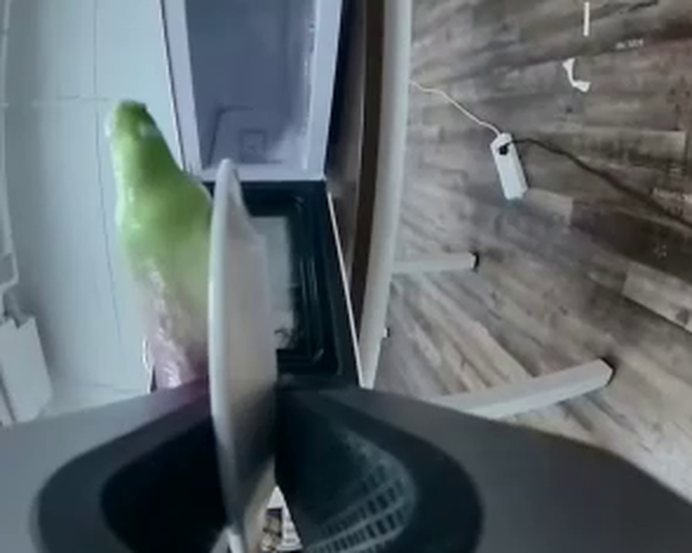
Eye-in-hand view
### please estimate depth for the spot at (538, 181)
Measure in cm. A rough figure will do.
108 cm.

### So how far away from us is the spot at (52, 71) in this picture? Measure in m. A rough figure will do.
It's roughly 1.67 m from the lens.

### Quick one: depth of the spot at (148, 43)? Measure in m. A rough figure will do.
It's roughly 1.81 m from the lens.

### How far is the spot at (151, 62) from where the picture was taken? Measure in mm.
That's 1876 mm.

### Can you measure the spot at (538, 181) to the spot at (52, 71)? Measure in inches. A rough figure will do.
Roughly 117 in in a straight line.

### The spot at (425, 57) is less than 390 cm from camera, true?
yep

